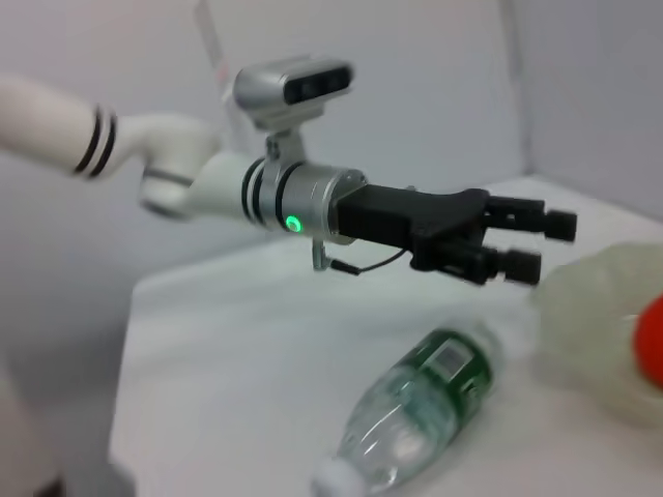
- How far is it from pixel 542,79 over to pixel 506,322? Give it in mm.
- Looks like 409 mm.
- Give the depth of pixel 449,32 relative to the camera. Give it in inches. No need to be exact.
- The depth is 34 in.
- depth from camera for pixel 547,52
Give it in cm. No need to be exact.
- 80 cm from the camera.
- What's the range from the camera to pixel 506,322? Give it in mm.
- 570 mm, roughly.
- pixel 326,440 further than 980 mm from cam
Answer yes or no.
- no
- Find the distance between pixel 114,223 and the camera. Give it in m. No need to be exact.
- Somewhere near 0.85 m.
